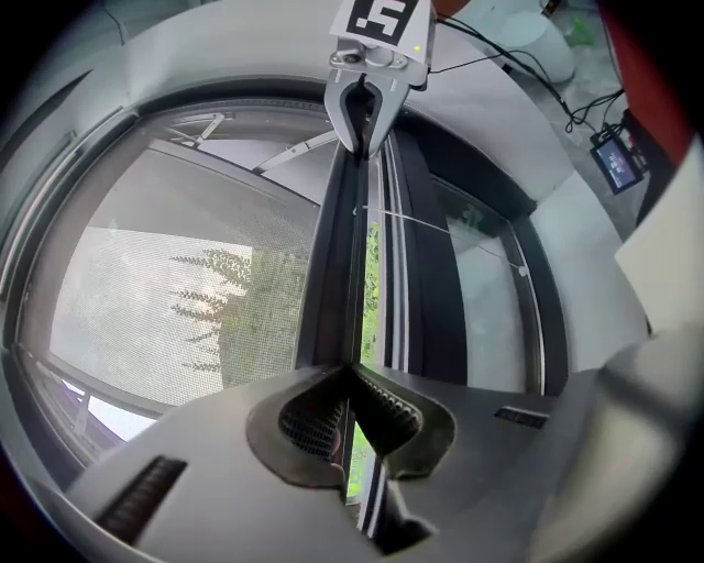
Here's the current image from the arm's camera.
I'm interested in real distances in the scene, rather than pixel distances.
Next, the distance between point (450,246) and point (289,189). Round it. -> Between point (450,246) and point (289,189), the distance is 52 centimetres.
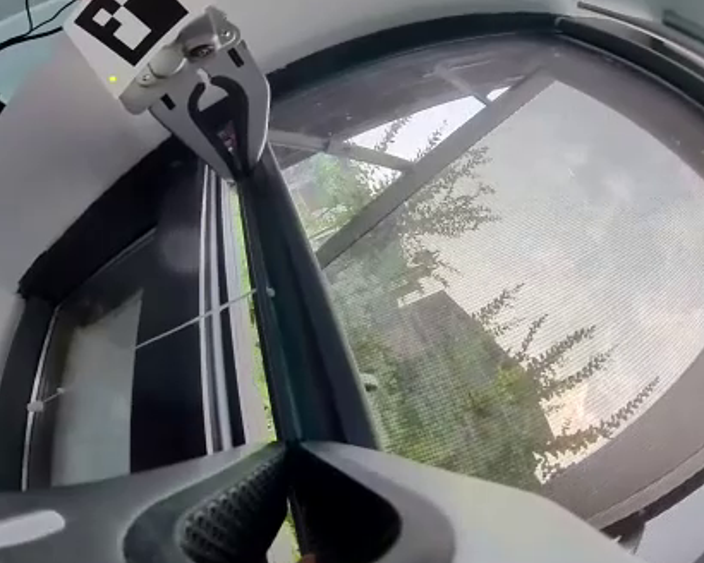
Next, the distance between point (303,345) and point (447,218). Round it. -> Between point (303,345) and point (447,218), the distance is 47 centimetres.
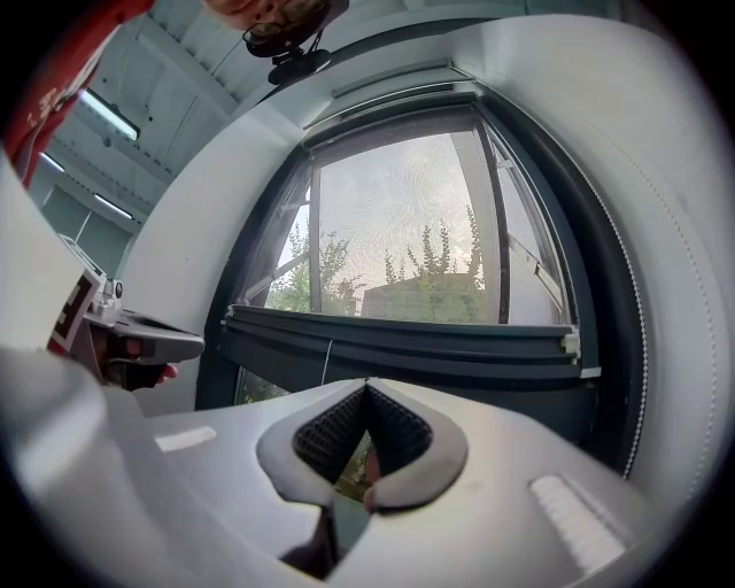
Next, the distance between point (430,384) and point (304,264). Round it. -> Between point (430,384) and point (304,264), the distance is 63 centimetres.
